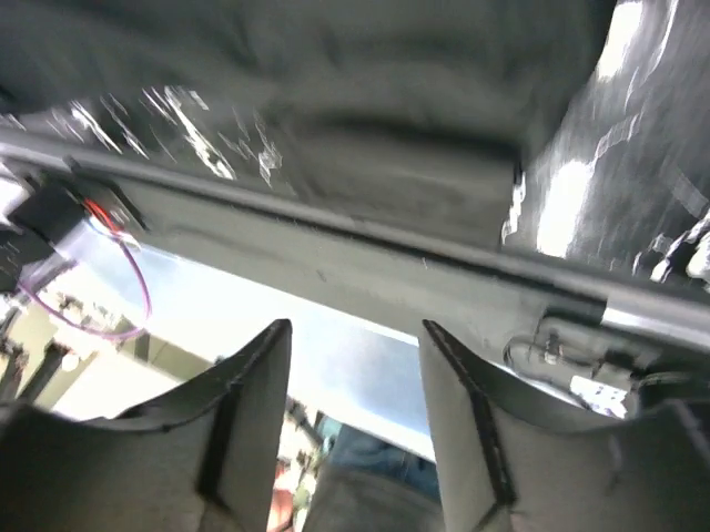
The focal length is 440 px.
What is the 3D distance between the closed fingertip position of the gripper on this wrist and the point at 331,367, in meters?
0.47

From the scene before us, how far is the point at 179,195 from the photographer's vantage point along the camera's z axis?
39.5 cm

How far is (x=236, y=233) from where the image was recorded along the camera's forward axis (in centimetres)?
40.3

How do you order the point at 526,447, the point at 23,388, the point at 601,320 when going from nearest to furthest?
the point at 526,447, the point at 601,320, the point at 23,388

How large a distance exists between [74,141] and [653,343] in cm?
49.9

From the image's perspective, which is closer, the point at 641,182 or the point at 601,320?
the point at 641,182

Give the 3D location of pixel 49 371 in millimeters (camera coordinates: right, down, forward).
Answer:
(-954, 311, 1322)

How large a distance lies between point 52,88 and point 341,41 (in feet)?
0.93

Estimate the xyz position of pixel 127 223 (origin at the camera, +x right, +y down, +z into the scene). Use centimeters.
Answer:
(-26.7, -5.5, 49.7)

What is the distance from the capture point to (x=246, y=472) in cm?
8.7

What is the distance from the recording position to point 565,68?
16.7 centimetres

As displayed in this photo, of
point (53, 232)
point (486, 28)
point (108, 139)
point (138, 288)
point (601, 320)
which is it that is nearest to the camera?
point (486, 28)

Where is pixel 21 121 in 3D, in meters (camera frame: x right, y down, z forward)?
(-0.331, -0.147, 0.421)

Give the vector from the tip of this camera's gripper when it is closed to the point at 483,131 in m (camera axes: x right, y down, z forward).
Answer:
(0.061, -0.086, 0.057)

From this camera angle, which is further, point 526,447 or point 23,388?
point 23,388

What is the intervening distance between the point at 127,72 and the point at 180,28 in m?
0.08

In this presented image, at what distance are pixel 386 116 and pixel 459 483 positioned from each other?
0.18m

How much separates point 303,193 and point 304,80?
0.10m

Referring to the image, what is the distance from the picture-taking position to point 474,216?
0.833 feet

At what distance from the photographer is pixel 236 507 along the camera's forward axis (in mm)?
80

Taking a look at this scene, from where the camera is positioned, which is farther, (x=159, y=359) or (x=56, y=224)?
(x=159, y=359)

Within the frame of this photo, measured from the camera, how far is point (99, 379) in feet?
8.80

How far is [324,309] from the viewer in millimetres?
449

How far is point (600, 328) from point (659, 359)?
0.122 feet

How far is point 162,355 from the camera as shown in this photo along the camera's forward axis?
9.709 feet

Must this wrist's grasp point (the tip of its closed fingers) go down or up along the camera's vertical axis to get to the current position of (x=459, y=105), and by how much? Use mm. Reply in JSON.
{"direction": "up", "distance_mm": 96}

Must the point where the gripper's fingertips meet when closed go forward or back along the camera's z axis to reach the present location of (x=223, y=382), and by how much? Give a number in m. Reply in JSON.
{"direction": "back", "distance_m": 0.059}
